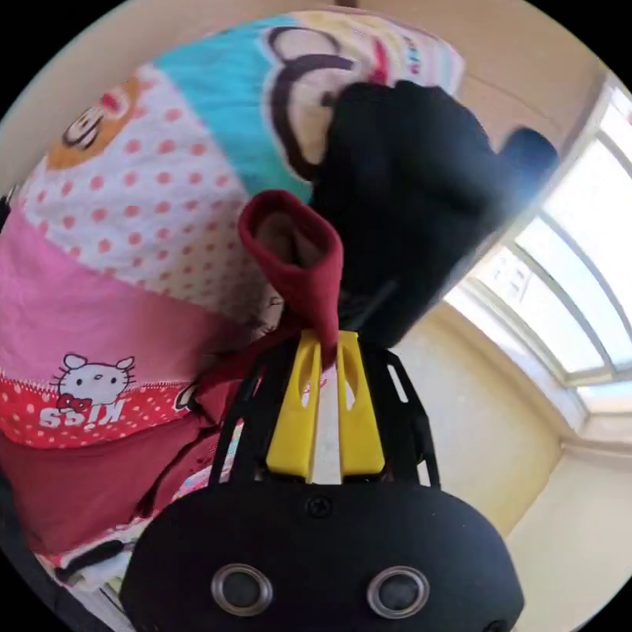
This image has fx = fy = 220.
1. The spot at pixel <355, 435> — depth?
~0.07 metres
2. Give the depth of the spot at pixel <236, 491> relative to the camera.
~0.04 metres
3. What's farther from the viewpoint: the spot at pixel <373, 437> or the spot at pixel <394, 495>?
The spot at pixel <373, 437>
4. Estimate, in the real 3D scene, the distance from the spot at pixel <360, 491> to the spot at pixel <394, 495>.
~0.01 metres
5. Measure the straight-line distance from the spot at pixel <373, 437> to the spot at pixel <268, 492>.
~0.04 metres
